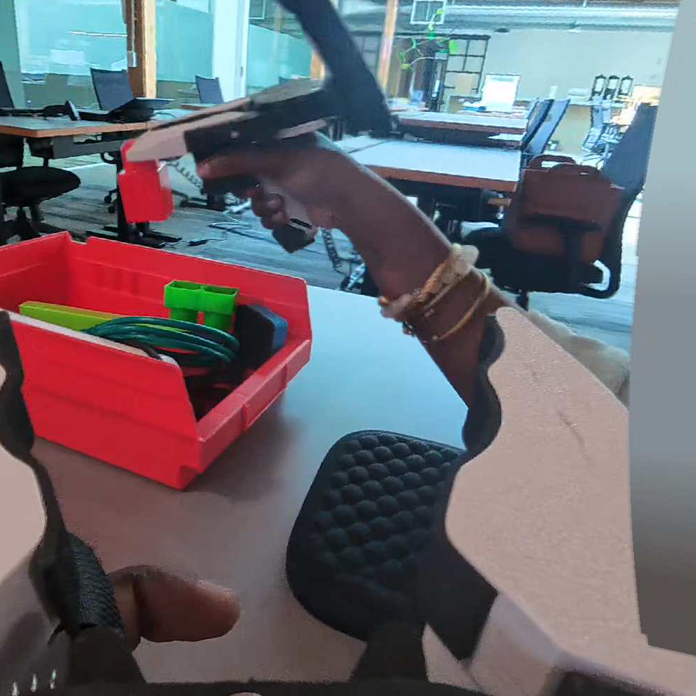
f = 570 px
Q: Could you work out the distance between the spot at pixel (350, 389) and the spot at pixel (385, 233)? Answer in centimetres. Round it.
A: About 20 centimetres.
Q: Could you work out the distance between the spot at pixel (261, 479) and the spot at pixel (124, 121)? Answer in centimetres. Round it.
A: About 284 centimetres.
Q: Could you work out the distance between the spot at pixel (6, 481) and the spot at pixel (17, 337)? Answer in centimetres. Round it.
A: About 33 centimetres.
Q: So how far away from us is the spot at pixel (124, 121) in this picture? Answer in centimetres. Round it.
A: About 271 centimetres.
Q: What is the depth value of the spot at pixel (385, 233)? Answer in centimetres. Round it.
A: About 39 centimetres.
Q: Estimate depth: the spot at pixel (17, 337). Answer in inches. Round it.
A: About 14 inches.
